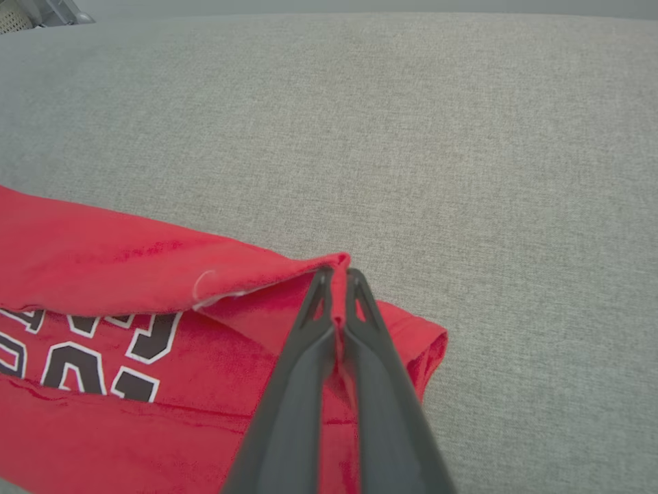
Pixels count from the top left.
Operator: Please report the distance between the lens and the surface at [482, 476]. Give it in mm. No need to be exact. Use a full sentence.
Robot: Seen from the camera, the surface at [482, 476] lies at a depth of 146 millimeters.
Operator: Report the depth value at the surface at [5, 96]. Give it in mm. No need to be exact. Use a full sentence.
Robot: The surface at [5, 96] lies at roughly 322 millimeters from the camera.
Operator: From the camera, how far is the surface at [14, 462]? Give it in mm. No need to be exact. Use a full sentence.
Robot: The surface at [14, 462] sits 166 millimeters from the camera.
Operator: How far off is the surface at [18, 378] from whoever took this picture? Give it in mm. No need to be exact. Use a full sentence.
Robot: The surface at [18, 378] lies at roughly 190 millimeters from the camera.
